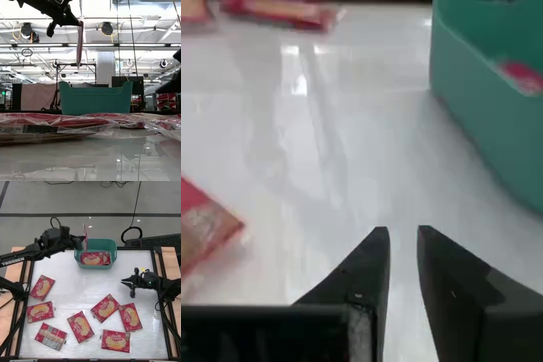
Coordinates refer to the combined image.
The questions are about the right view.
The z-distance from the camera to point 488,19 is 36.0 centimeters.
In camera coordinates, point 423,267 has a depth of 9.4 centimeters.
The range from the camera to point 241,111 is 30.1 centimeters.
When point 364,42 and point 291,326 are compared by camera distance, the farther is point 364,42.
